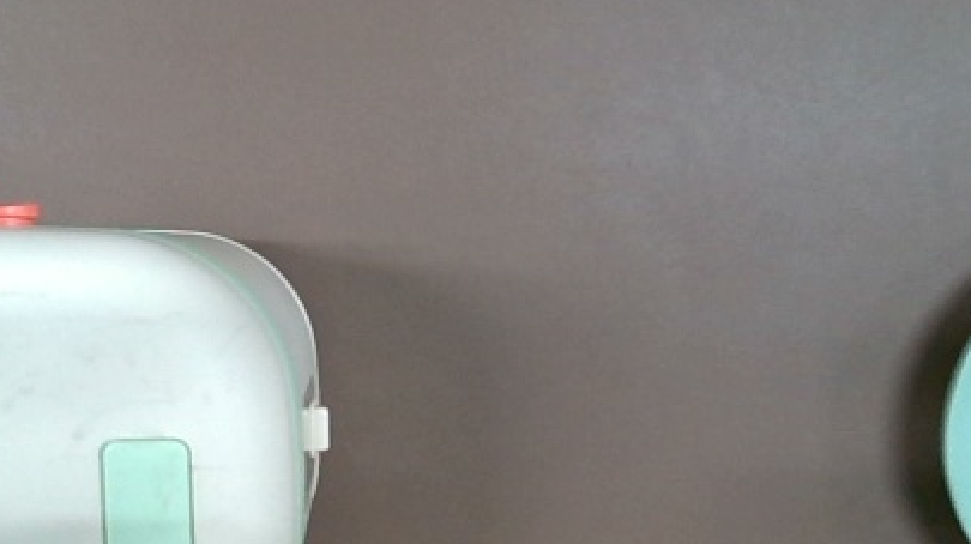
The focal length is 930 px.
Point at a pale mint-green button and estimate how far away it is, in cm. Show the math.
Position in the image: (147, 473)
Endpoints: (103, 515), (189, 511)
Size in pixels = √((189 − 103)² + (515 − 511)²) = 86 px
True size ≈ 2.5 cm
Distance = focal length × true size / size in pixels = 930 × 2.5 / 86 = 27.0 cm
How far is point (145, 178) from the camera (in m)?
0.438
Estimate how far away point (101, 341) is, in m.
0.263
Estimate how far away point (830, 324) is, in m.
0.445
